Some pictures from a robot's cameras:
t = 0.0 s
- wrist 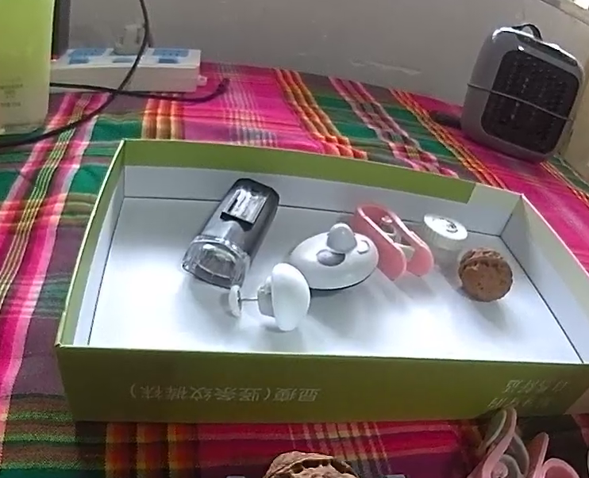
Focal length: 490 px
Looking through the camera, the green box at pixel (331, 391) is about 148mm away.
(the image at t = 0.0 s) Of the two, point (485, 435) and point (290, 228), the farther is point (290, 228).
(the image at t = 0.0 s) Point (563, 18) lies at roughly 639mm from the camera.
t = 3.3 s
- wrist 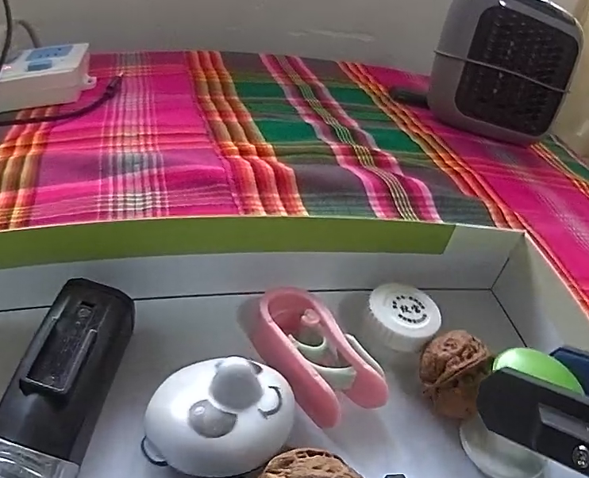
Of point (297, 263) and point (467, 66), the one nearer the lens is point (297, 263).
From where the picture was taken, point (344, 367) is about 144mm away.
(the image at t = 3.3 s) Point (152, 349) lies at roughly 152mm from the camera.
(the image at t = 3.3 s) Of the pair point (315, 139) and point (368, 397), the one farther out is point (315, 139).
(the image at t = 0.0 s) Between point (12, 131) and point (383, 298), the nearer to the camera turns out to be point (383, 298).
